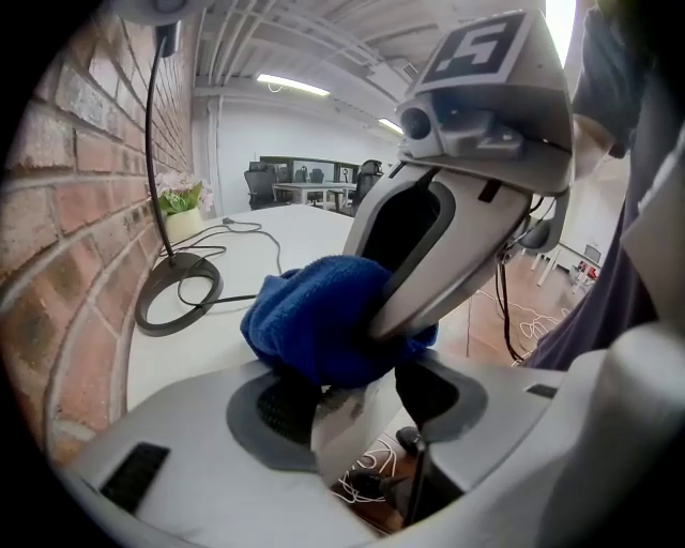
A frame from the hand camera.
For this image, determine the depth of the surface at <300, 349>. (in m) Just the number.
0.068

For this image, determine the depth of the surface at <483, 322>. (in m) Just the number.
1.175

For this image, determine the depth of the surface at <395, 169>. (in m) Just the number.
0.117

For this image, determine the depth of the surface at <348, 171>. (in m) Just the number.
4.416

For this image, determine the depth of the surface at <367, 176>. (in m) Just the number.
1.760

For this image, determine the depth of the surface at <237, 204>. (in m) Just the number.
2.811

